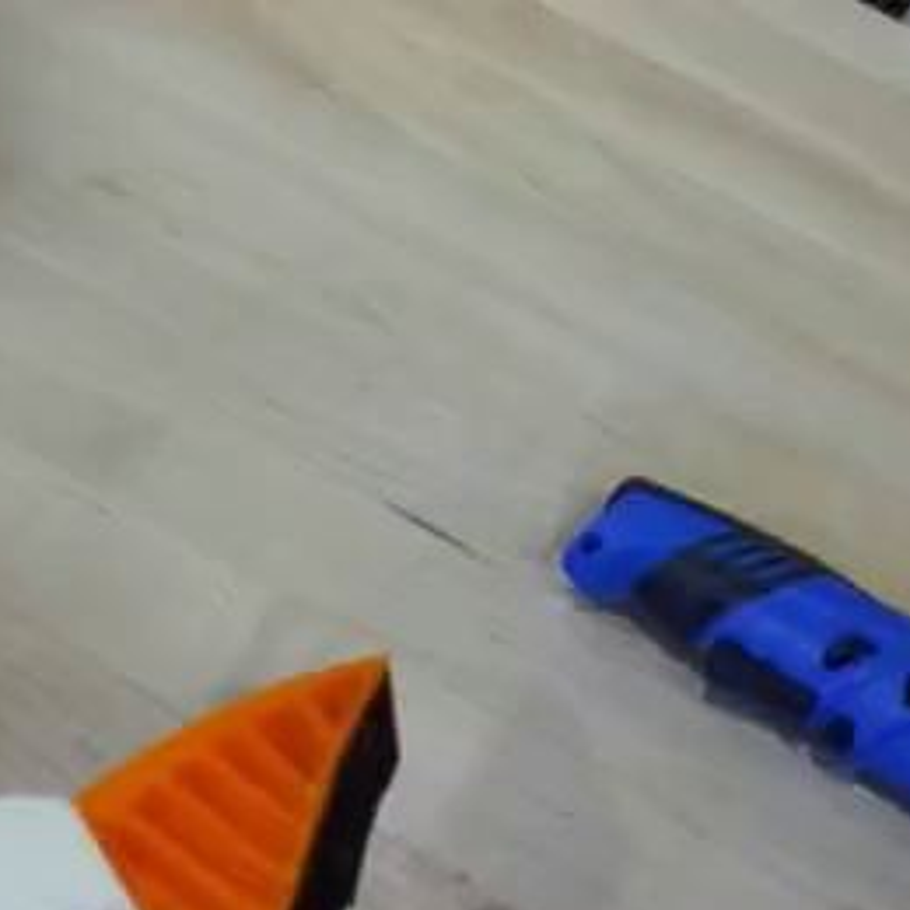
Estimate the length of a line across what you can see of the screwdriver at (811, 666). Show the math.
Real size ≈ 5.0 cm
Edge pixels: (773, 727), (859, 591)
Size in pixels = √((859 - 773)² + (727 - 591)²) = 161 px
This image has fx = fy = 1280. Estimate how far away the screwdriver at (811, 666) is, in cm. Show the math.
Depth = focal length × real size / size in pixels = 1280 × 5.0 / 161 = 39.8 cm
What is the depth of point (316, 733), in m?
0.185
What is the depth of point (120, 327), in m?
0.434
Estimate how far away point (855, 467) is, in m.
0.454
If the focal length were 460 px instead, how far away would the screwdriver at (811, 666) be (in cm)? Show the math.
Depth = focal length × real size / size in pixels = 460 × 5.0 / 161 = 14.3 cm
